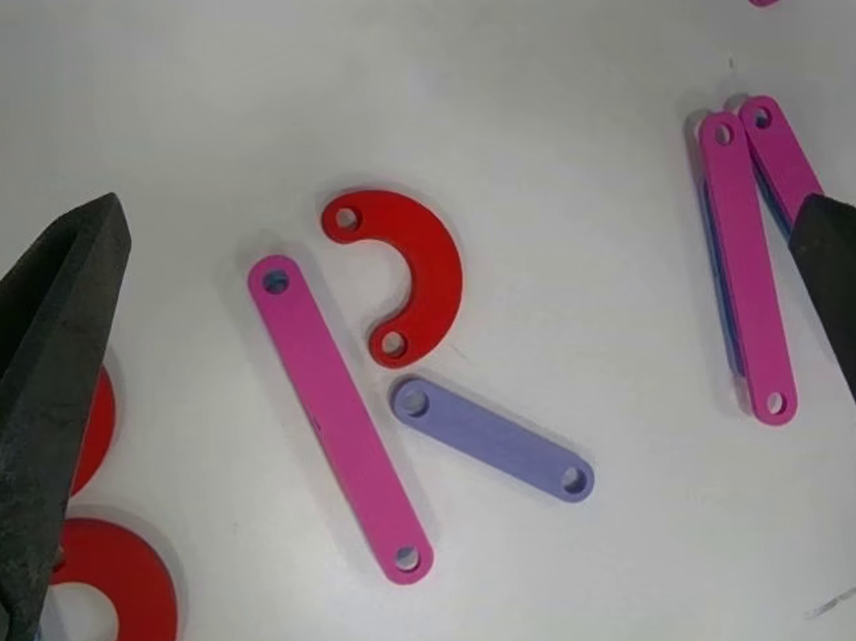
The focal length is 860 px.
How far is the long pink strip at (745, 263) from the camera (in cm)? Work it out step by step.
Physical size: about 13.0 cm
Endpoints: (716, 113), (776, 423)
Apparent size = sqrt((776 - 716)^2 + (423 - 113)^2) = 316 px
Distance = focal length * physical size / apparent size = 860 * 13.0 / 316 = 35.4 cm
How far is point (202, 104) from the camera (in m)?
0.32
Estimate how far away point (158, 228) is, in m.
0.31
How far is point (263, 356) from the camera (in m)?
0.32
